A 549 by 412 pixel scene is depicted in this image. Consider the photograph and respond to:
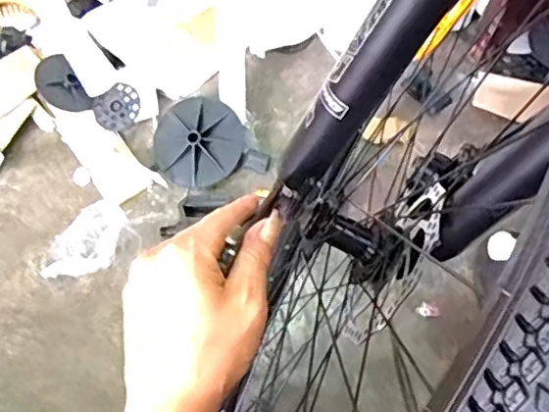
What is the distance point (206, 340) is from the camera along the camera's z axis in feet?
1.00

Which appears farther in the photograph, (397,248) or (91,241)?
(91,241)

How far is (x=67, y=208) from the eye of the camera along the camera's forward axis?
32.66 inches

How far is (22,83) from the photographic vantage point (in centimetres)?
88.7

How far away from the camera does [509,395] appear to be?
171 millimetres

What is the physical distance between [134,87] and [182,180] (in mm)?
165

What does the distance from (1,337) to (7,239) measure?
0.451ft

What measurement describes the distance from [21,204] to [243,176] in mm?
323

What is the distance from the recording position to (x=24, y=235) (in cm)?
81.5

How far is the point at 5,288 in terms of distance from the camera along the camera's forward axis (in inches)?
30.83

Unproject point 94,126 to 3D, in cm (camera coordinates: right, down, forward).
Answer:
(-27.1, -12.0, 87.3)

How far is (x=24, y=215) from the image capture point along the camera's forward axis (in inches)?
32.51

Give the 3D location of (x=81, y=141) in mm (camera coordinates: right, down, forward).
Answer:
(-288, -96, 866)

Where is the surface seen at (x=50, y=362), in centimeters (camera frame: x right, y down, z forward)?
(-29.0, 20.2, 74.7)

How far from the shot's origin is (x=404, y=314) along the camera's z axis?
2.551 ft

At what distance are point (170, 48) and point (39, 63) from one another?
7.84 inches

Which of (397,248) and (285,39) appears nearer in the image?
(397,248)

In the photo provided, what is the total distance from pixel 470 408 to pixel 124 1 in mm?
882

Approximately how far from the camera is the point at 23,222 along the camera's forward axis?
822mm

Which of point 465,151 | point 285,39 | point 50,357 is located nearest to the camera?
point 465,151

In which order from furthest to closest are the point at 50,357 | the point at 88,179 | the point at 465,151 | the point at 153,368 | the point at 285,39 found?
the point at 285,39 > the point at 88,179 > the point at 50,357 > the point at 465,151 > the point at 153,368

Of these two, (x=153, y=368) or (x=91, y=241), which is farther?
(x=91, y=241)

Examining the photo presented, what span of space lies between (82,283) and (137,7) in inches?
17.39
